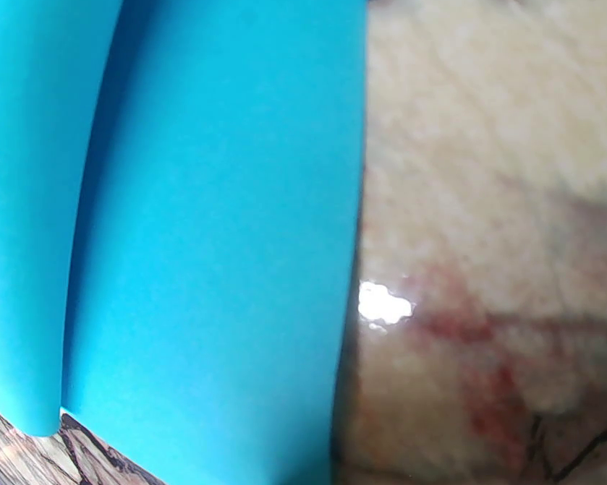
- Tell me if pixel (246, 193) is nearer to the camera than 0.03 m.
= No
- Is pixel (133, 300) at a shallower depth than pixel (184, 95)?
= No
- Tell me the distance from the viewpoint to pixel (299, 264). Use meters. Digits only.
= 0.063
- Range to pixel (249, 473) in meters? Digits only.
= 0.085
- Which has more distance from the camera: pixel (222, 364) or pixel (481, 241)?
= pixel (222, 364)
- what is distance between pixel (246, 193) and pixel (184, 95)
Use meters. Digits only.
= 0.016
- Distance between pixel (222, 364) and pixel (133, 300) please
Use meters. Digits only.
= 0.020
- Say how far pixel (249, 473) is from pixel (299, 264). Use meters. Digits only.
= 0.048
